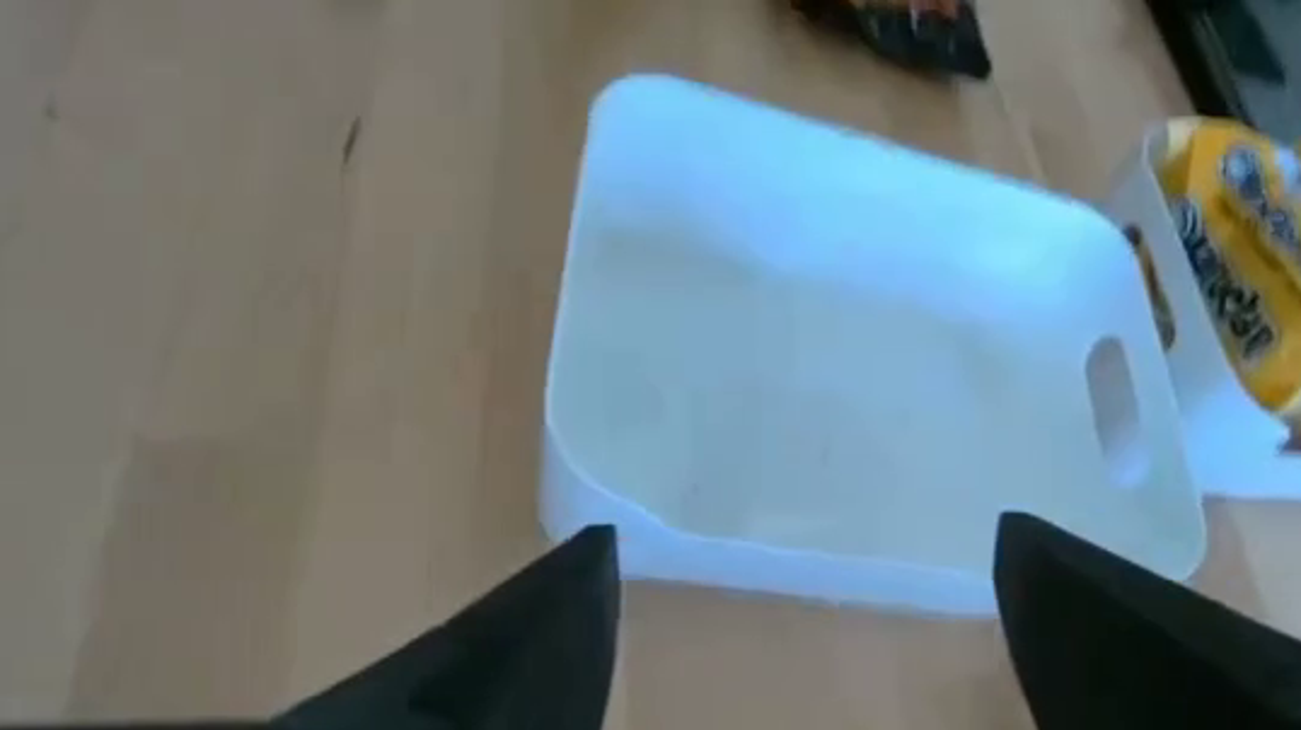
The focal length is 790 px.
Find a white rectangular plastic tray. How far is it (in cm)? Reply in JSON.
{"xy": [850, 313], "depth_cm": 32.3}
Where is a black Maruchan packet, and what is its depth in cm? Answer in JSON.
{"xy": [946, 39], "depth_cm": 40.6}
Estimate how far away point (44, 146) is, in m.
0.245
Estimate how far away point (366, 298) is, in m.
0.259
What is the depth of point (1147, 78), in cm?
49.4
